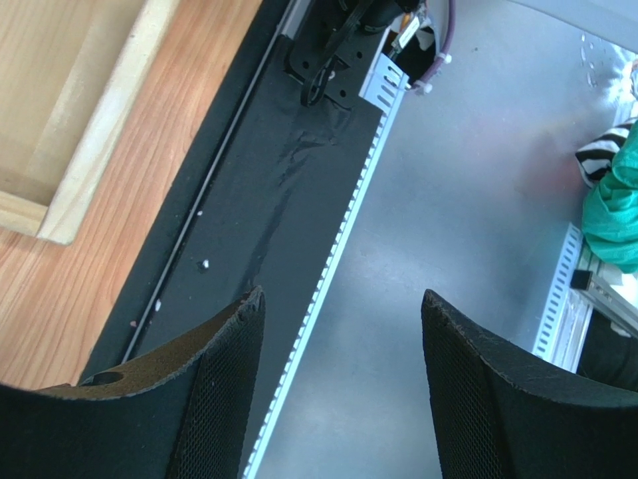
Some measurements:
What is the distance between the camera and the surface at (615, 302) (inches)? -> roughly 24.3 inches
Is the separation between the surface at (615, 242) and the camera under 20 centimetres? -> no
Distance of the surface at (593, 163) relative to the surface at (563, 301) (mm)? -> roughly 193 millimetres
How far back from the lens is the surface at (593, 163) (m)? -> roughly 0.559 metres
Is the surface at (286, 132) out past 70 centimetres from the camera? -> no
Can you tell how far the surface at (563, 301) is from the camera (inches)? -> roughly 22.8 inches
